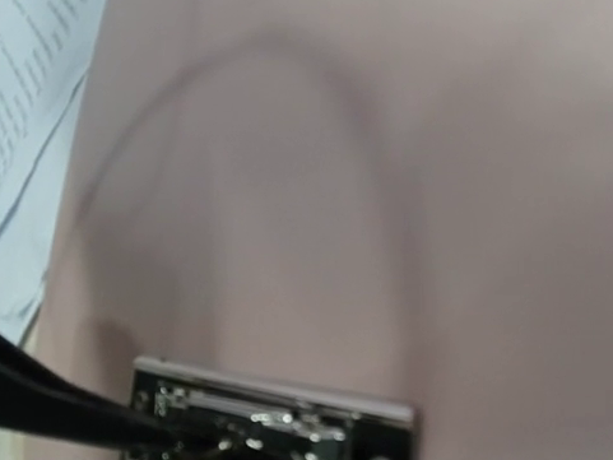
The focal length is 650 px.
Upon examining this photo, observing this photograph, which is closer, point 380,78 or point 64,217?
point 380,78

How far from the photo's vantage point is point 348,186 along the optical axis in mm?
136

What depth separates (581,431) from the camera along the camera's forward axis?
88 mm

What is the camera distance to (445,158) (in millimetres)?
121

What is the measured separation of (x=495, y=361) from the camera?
3.98 inches

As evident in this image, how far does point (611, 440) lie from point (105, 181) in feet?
0.617

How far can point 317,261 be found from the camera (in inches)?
5.36

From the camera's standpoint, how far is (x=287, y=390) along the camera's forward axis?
12.9 centimetres

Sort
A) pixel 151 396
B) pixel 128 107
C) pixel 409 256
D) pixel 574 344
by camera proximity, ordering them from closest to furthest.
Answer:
1. pixel 574 344
2. pixel 409 256
3. pixel 151 396
4. pixel 128 107

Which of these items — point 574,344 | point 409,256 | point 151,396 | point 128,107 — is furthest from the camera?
point 128,107

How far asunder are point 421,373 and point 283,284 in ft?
0.138

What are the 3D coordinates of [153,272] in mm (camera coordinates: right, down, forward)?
(-45, 12, 187)

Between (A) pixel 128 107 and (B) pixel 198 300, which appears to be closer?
(B) pixel 198 300

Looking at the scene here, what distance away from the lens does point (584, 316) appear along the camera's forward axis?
93 mm

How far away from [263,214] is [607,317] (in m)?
0.087

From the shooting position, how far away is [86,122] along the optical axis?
25.2cm

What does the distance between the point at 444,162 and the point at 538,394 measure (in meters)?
0.047

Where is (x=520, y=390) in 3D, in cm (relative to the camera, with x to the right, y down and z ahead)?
(3.3, 2.5, 9.7)

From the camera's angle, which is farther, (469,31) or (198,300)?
(198,300)

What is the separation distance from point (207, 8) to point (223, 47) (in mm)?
23

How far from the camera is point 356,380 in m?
0.121

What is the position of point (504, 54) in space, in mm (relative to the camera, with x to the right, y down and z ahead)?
(37, -33, 117)

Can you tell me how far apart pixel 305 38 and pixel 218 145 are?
0.126 feet
